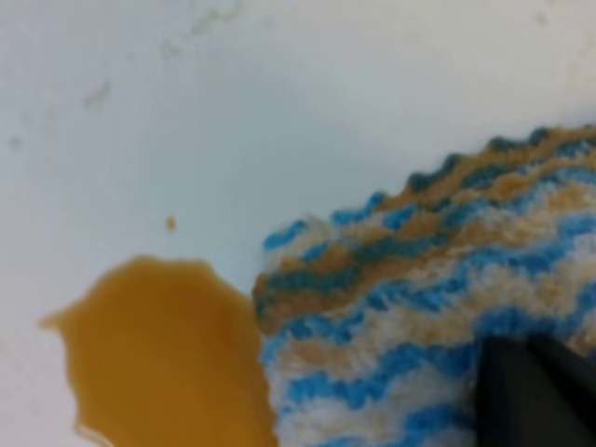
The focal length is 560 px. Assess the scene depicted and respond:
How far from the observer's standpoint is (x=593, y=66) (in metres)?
0.121
